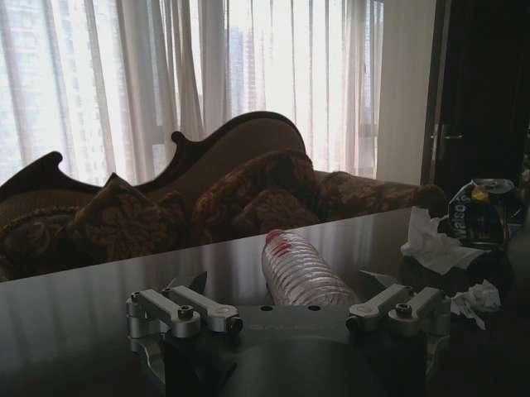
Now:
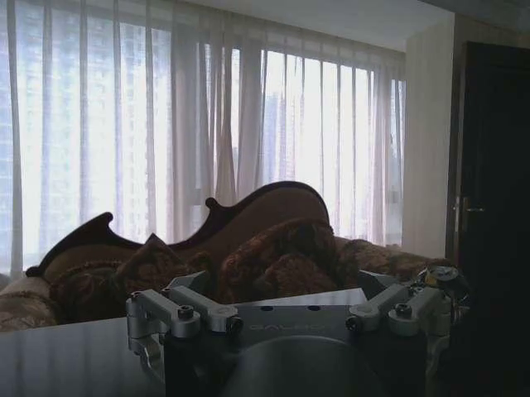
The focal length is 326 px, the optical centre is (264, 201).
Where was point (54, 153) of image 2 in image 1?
out of view
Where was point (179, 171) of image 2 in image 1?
[136, 104]
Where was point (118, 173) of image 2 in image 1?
[61, 107]
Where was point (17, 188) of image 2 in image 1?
out of view
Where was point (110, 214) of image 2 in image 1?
[58, 153]
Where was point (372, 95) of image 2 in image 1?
[346, 16]
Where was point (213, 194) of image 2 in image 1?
[177, 128]
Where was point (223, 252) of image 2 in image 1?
[195, 191]
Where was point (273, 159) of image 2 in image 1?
[242, 88]
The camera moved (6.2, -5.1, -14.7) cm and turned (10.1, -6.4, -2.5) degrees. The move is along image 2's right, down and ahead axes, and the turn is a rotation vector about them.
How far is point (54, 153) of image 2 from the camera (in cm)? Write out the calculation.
Match in image 1: out of view, so can't triangulate
Depth by eye ≈ 203.3 cm
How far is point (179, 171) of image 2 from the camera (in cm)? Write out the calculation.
Match in image 1: (136, 104)
Lens distortion: small
Corrected for the turn = (136, 104) rotated by (-10.1, 6.4, 2.5) degrees = (183, 162)
Shift in y = 162 - 171 = -9 px, too small to triangulate
Depth by eye ≈ 233.6 cm
